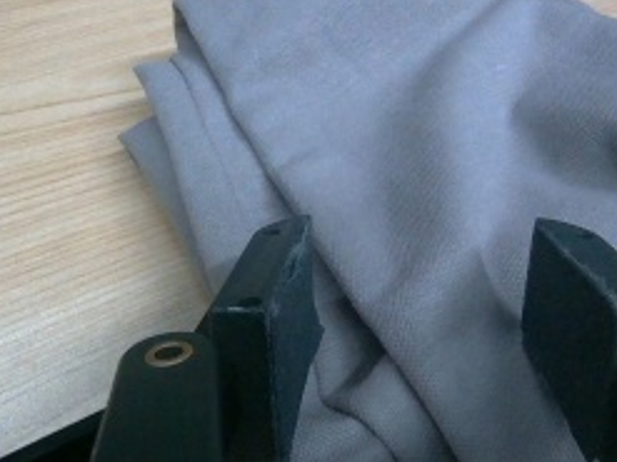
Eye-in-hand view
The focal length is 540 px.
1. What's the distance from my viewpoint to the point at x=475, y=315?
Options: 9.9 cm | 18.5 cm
9.9 cm
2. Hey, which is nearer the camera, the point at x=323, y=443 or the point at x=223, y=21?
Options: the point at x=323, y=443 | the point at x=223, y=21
the point at x=323, y=443
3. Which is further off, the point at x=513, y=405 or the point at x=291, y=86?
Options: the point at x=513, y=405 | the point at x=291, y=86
the point at x=291, y=86
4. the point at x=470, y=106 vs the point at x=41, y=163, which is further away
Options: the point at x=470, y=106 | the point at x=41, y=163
the point at x=41, y=163
